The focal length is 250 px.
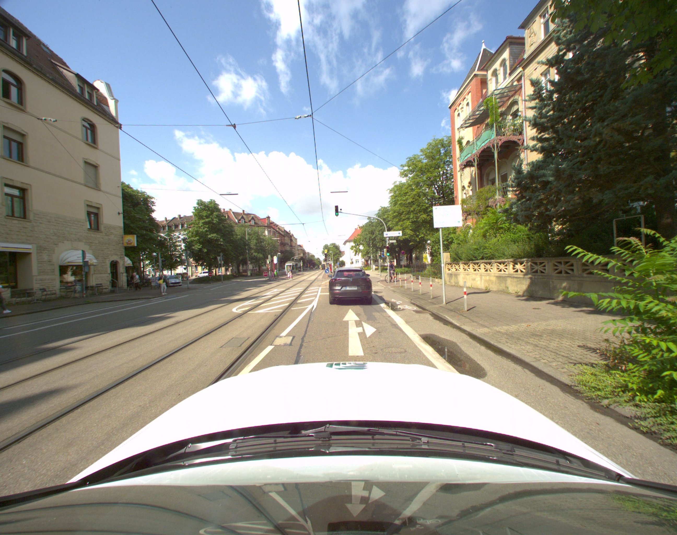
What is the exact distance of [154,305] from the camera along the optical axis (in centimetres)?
1345

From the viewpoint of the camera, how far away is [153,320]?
821 cm

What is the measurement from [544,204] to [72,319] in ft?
56.5

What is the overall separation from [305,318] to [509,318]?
5.53 metres

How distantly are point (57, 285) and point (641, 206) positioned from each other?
99.1ft

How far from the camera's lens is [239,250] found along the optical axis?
4796 cm

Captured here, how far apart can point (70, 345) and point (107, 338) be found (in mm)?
604

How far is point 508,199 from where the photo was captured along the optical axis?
7.69 metres

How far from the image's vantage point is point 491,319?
662 cm

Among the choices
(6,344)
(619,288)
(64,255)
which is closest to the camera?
(619,288)

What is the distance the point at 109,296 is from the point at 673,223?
29.7 metres

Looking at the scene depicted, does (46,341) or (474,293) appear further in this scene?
(474,293)

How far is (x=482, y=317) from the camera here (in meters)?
6.87

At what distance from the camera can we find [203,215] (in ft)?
133

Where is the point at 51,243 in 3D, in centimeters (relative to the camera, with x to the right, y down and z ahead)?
(-1990, -149, 1725)

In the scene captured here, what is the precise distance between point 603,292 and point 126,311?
15.8 m

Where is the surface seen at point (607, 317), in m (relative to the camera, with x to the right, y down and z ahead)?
(2.82, 0.55, 2.71)

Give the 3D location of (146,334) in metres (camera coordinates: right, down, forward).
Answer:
(-4.95, 1.71, 6.39)

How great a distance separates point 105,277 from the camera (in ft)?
69.8

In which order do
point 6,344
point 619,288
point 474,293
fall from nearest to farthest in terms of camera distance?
point 619,288
point 6,344
point 474,293

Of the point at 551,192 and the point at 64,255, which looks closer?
the point at 551,192

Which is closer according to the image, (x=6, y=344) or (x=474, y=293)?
(x=6, y=344)

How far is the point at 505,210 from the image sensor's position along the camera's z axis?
8.67 m
